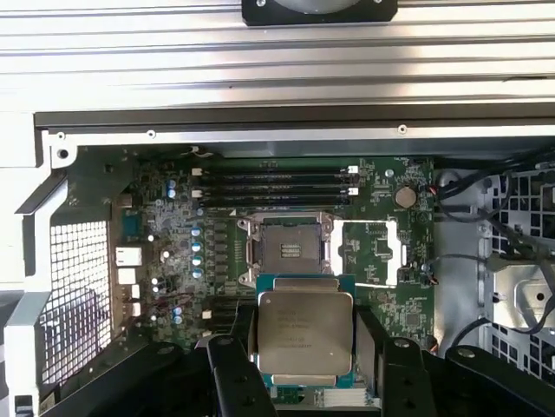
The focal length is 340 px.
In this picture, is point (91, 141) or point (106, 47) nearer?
point (91, 141)

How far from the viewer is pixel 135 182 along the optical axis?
0.334m

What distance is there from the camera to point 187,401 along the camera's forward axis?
4.01 inches

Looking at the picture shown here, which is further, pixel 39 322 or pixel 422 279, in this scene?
pixel 422 279

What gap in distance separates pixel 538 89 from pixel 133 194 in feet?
1.392

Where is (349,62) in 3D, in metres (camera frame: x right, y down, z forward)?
(0.073, -0.154, 0.352)

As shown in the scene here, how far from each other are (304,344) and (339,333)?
0.054 ft

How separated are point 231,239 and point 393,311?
17.8 cm

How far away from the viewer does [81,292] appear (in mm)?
259

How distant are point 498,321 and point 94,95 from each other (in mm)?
428

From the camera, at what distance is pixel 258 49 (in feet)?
1.157

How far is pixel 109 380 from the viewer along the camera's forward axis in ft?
0.290

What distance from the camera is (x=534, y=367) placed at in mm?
290

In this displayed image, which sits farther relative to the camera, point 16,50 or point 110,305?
point 16,50

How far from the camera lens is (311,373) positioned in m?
0.155

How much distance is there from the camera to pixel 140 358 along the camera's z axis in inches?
3.88

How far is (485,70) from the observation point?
1.150 feet

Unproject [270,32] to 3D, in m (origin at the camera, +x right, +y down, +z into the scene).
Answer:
(-0.009, -0.186, 0.352)

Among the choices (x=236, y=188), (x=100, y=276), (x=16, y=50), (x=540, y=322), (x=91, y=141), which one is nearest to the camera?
(x=91, y=141)

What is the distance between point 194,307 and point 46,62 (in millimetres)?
301

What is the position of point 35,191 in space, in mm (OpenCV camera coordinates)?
(-137, -12, 192)

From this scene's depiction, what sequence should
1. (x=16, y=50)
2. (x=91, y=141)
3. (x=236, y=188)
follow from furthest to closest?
(x=16, y=50), (x=236, y=188), (x=91, y=141)

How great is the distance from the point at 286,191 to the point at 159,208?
0.412 feet
